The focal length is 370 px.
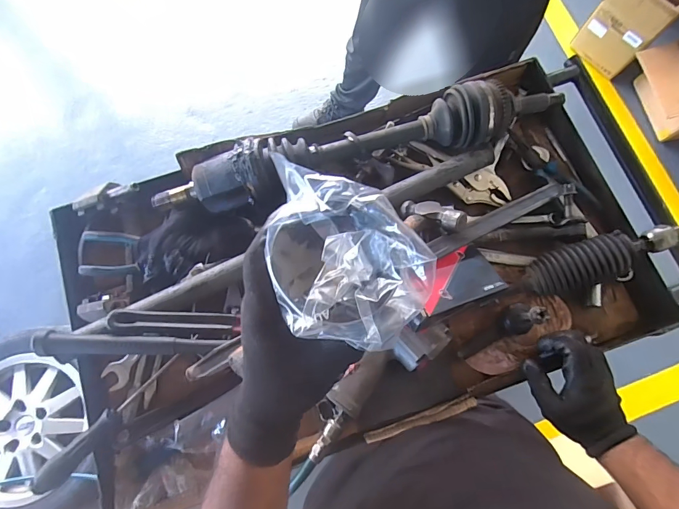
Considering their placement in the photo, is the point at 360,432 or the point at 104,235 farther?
the point at 104,235

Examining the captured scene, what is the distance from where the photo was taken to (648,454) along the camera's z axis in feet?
1.325

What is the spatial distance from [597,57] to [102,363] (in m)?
2.047

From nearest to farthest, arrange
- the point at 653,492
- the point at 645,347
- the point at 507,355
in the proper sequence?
1. the point at 653,492
2. the point at 507,355
3. the point at 645,347

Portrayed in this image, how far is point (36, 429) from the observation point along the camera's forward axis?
3.647 ft

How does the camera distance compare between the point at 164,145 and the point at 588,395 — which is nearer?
the point at 588,395

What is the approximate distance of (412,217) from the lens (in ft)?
1.639

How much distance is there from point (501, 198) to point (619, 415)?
325 mm

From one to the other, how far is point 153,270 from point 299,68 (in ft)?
5.081

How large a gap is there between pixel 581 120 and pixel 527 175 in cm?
16.9

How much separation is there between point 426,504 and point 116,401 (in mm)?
436

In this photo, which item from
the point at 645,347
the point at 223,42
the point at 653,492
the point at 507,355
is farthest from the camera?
the point at 223,42

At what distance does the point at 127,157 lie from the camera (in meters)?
1.624

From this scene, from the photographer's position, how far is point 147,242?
0.547 m

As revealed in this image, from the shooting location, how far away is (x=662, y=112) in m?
1.383

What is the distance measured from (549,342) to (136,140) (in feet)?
5.759

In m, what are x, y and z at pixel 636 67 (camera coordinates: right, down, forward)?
(1.169, -0.737, 1.474)

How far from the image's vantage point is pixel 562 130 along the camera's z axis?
0.608 meters

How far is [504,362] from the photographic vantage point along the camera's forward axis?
52.1 centimetres

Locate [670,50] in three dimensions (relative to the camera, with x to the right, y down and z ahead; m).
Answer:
(1.220, -0.753, 1.378)

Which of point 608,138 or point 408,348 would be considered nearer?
point 408,348

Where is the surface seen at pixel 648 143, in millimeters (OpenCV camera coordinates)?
(1271, -457, 1538)

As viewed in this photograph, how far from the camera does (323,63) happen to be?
1.782 metres
